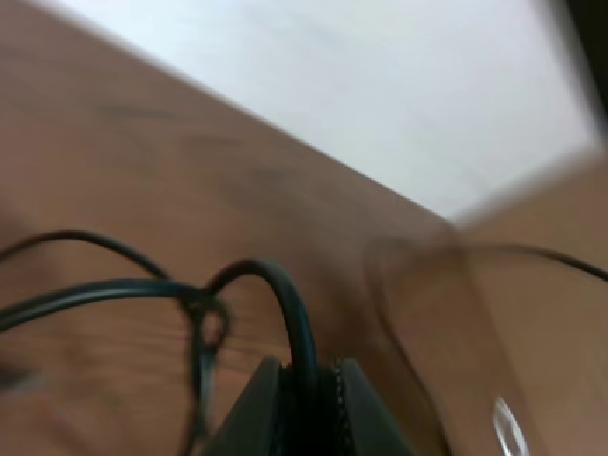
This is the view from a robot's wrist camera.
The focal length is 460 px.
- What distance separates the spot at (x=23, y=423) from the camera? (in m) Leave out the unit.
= 0.25
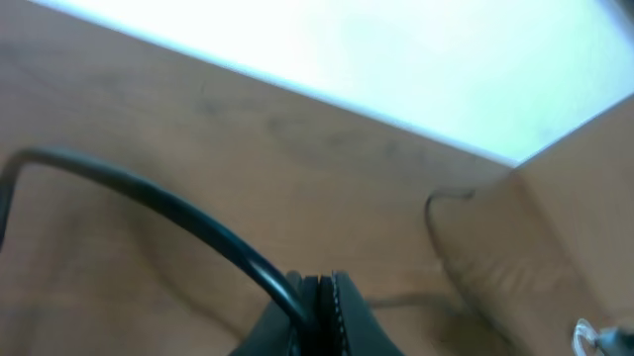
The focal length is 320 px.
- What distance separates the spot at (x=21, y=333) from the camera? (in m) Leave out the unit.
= 0.21
